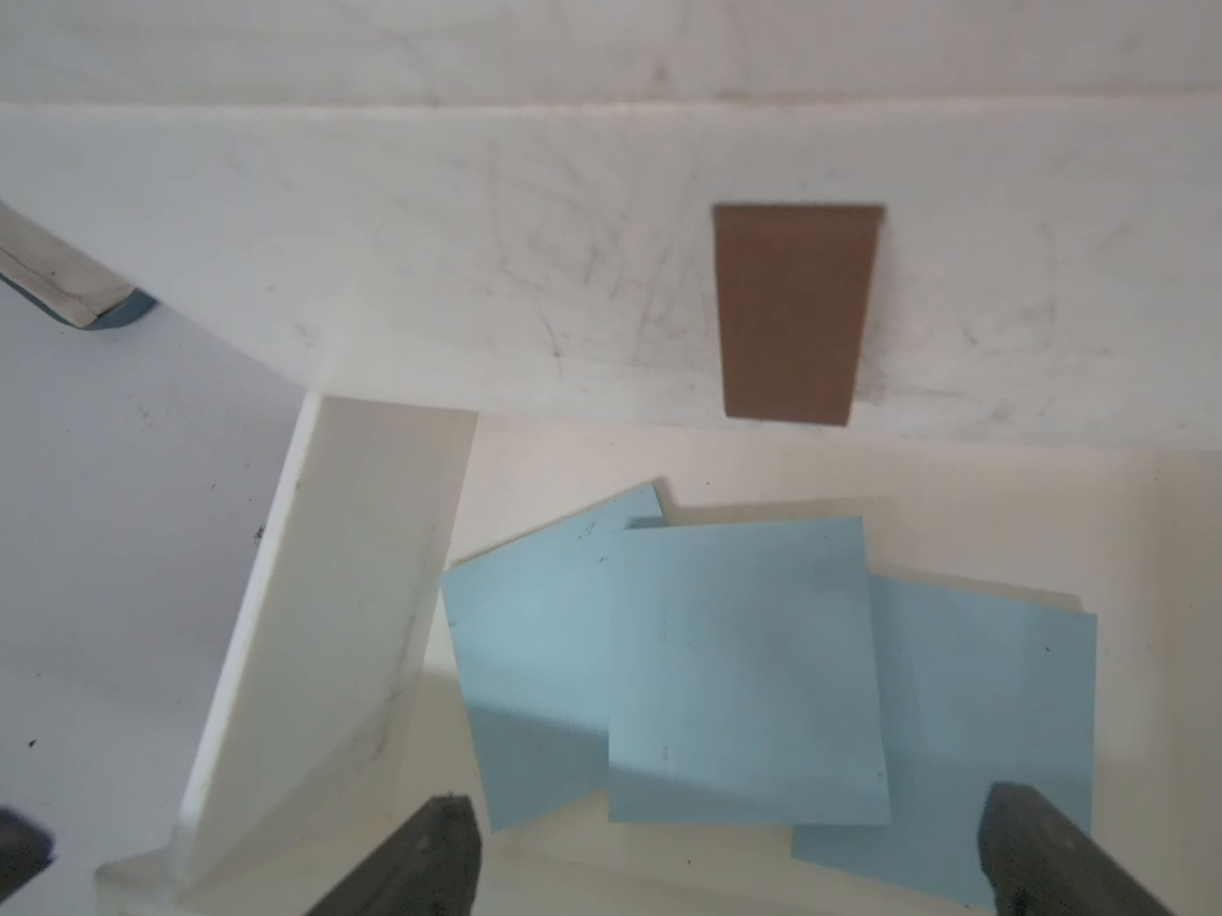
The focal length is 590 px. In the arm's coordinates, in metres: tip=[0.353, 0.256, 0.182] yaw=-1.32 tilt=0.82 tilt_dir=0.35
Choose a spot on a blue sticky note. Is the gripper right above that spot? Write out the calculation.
Blue sticky note: pixel (743, 641)
Spot straight below the gripper: (723, 765)
Offset right in the picture ≈ 0.007 m
Offset up in the picture ≈ 0.030 m
Picture right, in the arm's axes = (cos(yaw), sin(yaw)) = (cos(-1.32), sin(-1.32)) = (0.248, -0.969)
Picture up, in the arm's axes = (-sin(yaw), cos(yaw)) = (0.969, 0.248)
Move = offset right × picture right + offset up × picture up = 0.007 × (0.248, -0.969) + 0.030 × (0.969, 0.248) = (0.031, 0.001) m
Goal = tip + move = (0.353, 0.256) + (0.031, 0.001) = (0.384, 0.257) m
Distance to move = √(0.031² + 0.001²) = 0.031 m
Lined up (within 0.02 m)? 0.031 ≥ 0.02, so no
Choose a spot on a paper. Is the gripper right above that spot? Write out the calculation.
Paper: pixel (526, 601)
Spot straight below the gripper: (723, 765)
Offset right in the picture ≈ -0.066 m
Offset up in the picture ≈ 0.044 m
Picture right, in the arm's axes = (cos(yaw), sin(yaw)) = (cos(-1.32), sin(-1.32)) = (0.248, -0.969)
Picture up, in the arm's axes = (-sin(yaw), cos(yaw)) = (0.969, 0.248)
Move = offset right × picture right + offset up × picture up = -0.066 × (0.248, -0.969) + 0.044 × (0.969, 0.248) = (0.026, 0.075) m
Goal = tip + move = (0.353, 0.256) + (0.026, 0.075) = (0.379, 0.331) m
Distance to move = √(0.026² + 0.075²) = 0.079 m
Lined up (within 0.02 m)? 0.079 ≥ 0.02, so no
